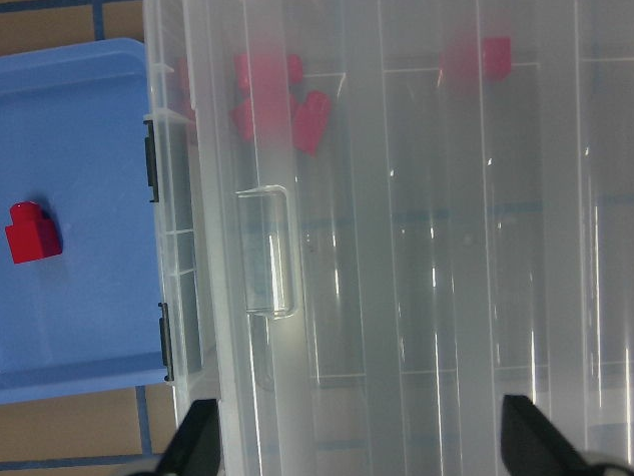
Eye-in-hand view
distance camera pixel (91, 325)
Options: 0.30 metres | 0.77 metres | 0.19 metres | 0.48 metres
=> 0.48 metres
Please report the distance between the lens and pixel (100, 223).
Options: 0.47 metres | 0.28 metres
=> 0.47 metres
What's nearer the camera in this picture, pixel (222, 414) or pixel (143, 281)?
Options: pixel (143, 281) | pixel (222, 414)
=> pixel (222, 414)
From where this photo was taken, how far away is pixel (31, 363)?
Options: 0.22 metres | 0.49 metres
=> 0.49 metres
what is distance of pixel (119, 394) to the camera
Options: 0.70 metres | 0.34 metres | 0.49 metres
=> 0.49 metres
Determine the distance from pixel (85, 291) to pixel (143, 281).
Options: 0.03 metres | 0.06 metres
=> 0.06 metres
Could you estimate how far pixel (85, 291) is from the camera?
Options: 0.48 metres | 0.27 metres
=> 0.48 metres
